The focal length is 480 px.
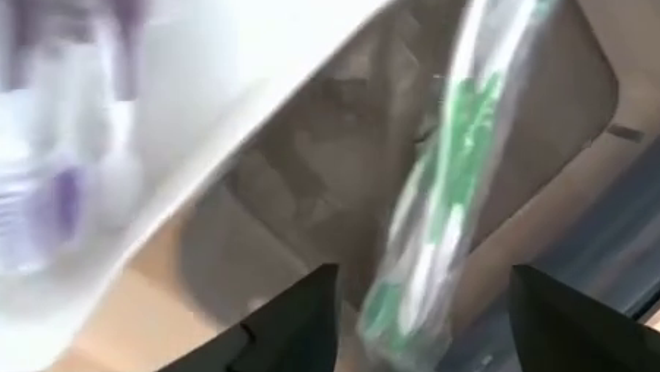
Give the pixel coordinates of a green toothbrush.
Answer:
[445,177]

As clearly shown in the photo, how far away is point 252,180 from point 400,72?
0.08m

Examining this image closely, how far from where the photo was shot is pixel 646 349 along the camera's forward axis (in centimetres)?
6.1

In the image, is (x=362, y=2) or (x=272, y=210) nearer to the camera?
(x=362, y=2)

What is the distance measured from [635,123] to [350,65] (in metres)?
0.15

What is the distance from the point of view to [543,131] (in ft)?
0.74

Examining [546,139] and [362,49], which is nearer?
[362,49]

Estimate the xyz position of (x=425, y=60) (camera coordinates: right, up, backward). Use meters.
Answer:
(0.042, 0.055, -0.207)

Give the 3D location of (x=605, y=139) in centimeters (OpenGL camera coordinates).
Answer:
(14.3, 2.4, -23.4)

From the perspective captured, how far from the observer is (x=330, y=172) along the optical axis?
0.705 ft

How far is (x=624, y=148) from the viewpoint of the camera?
9.29 inches

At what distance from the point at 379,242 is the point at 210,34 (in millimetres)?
130

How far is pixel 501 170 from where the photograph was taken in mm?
229

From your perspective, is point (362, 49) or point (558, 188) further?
point (558, 188)

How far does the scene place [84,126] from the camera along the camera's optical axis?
0.14m

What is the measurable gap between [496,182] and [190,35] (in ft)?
0.52

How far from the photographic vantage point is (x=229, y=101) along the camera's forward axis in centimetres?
14.3

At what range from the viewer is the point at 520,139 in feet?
0.74
